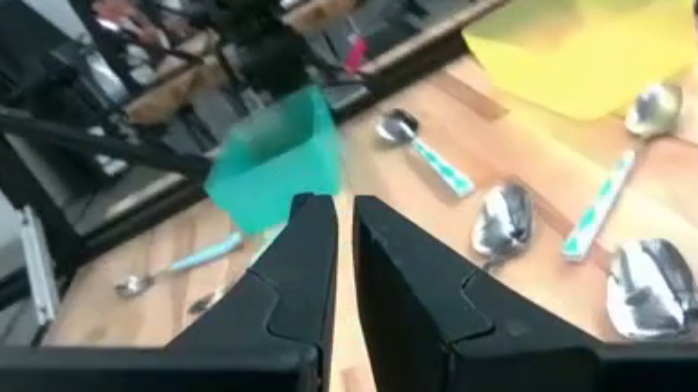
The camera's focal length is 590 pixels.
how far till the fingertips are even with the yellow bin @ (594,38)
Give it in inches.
The along-axis distance from the fingertips to the yellow bin @ (594,38) works out to 13.1 in.
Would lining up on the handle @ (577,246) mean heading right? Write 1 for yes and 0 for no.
1
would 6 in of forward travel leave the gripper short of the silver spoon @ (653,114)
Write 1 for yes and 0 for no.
1
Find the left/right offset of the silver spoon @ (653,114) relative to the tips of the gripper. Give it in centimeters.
The off-center distance of the silver spoon @ (653,114) from the gripper centerline is 23.5 cm to the right.
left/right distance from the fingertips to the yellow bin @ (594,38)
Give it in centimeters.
Lining my fingers up with the yellow bin @ (594,38) takes a sideways move of 20.7 cm to the right.
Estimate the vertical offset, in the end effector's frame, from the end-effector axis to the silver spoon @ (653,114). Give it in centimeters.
The up/down move of the end effector in its own frame that lines it up with the silver spoon @ (653,114) is 7.9 cm down.
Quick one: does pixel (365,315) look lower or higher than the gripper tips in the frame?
Pixel (365,315) is lower in the frame.
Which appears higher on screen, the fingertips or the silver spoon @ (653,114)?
In the shot, the silver spoon @ (653,114) appears higher than the fingertips.
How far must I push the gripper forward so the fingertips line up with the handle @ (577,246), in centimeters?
Along the gripper's pointing direction, the handle @ (577,246) lies ahead of the fingertips by 20.4 cm.
